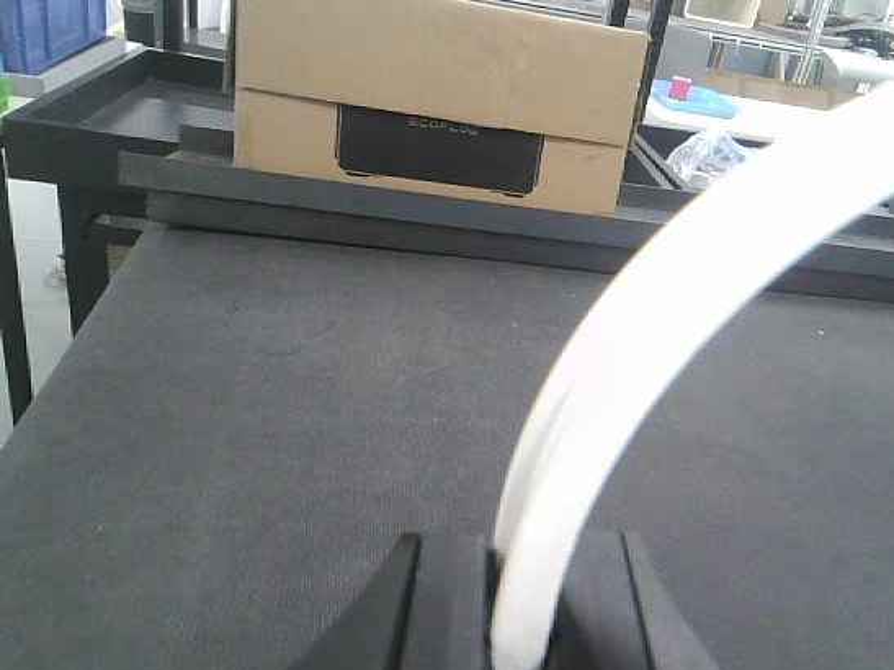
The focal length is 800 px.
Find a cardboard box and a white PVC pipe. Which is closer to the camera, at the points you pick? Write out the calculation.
Cardboard box: pixel (437, 89), depth ≈ 92.1 cm
White PVC pipe: pixel (654, 309), depth ≈ 9.0 cm
Compare the depths: 9.0 < 92.1
Answer: white PVC pipe
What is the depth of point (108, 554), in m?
0.504
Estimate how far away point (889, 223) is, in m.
1.301
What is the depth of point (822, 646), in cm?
54.0
